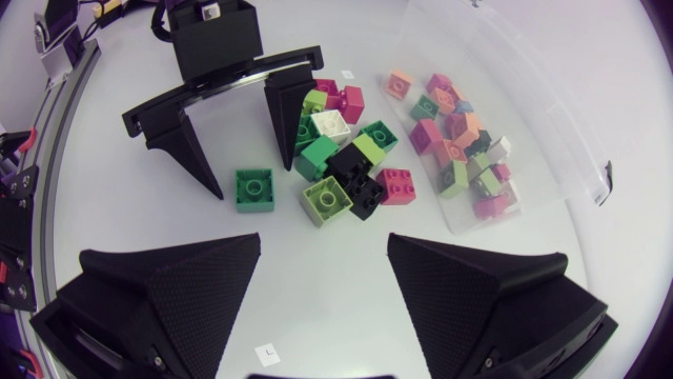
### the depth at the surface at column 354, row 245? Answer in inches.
8.2

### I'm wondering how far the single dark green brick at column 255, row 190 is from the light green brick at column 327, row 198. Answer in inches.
2.5

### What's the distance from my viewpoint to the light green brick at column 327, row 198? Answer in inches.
8.1

